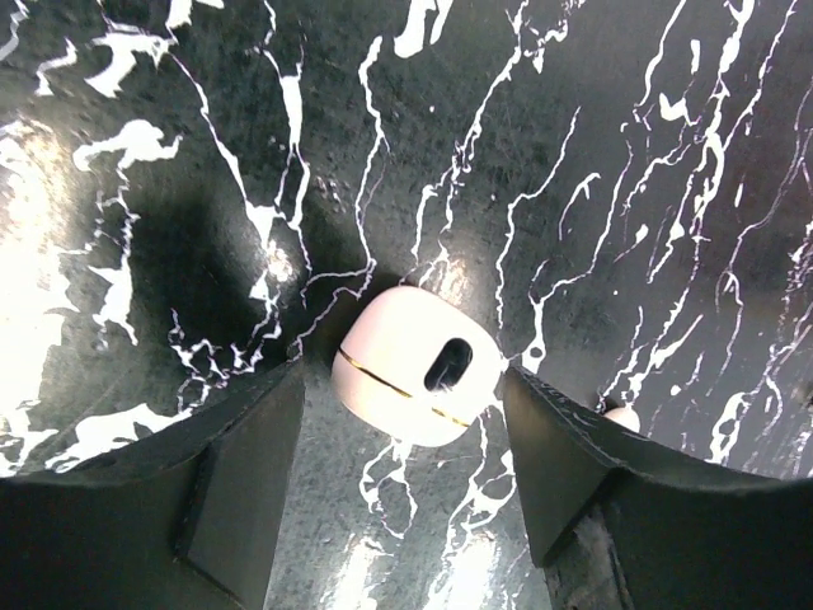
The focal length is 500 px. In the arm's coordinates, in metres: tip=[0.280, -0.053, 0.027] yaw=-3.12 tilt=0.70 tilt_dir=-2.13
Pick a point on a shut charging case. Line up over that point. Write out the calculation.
Shut charging case: at (413, 362)
Where the gripper would land: (401, 373)
Error right in the picture ≈ 0.002 m
Error up in the picture ≈ 0.005 m
Picture right, in the arm's axes = (cos(yaw), sin(yaw)) = (cos(-3.12), sin(-3.12)) = (-1.000, -0.022)
Picture up, in the arm's axes = (-sin(yaw), cos(yaw)) = (0.022, -1.000)
Move = error right · picture right + error up · picture up = 0.002 · (-1.000, -0.022) + 0.005 · (0.022, -1.000) = (-0.002, -0.005) m
Goal = tip + move = (0.280, -0.053) + (-0.002, -0.005) = (0.278, -0.058) m
Length of the move = √((-0.002)² + (-0.005)²) = 0.005 m
Already lined up (within 0.02 m)? 0.005 < 0.02, so yes
